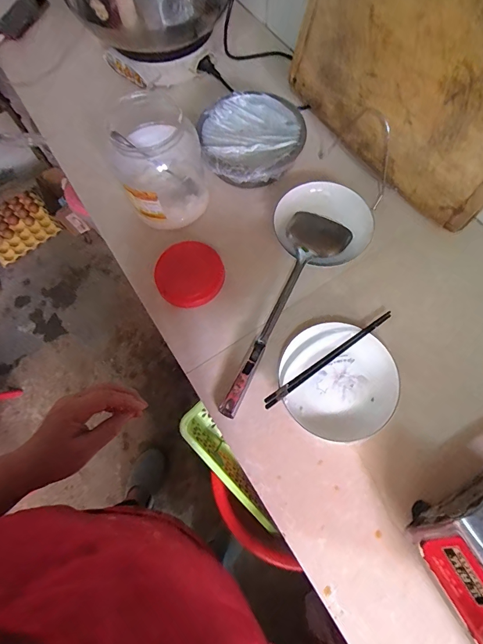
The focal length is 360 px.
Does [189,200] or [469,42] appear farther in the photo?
[189,200]

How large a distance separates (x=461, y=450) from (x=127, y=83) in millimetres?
925

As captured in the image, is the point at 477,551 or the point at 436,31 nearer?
the point at 477,551

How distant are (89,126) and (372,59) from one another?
58.2 centimetres

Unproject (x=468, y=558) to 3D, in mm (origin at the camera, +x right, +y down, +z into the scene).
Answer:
(246, 256, 400)

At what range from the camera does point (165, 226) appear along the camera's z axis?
66.3 cm

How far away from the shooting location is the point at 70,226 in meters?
1.658

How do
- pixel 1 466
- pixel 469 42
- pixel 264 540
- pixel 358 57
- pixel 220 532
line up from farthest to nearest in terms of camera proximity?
pixel 220 532 > pixel 264 540 > pixel 358 57 > pixel 469 42 > pixel 1 466

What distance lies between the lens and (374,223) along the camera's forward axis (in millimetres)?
618

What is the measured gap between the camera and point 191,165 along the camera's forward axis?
0.628m

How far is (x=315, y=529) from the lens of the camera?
0.499 meters

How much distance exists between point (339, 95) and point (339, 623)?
2.609ft

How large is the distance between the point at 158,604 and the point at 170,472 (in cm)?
112.9

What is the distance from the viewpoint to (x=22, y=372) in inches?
60.20

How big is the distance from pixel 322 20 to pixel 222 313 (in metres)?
0.525

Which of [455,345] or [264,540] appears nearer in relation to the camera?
[455,345]

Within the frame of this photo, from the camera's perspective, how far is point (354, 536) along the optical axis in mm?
496

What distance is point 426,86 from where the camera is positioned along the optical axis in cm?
51.2

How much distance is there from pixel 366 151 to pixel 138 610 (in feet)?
2.307

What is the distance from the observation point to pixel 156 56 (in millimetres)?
732

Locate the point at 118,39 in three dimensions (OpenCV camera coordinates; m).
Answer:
(-0.241, -0.553, 0.697)

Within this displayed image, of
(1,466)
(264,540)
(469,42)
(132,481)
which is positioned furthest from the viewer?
(132,481)

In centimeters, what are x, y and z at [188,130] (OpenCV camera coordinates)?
(-8.1, -29.3, 54.9)
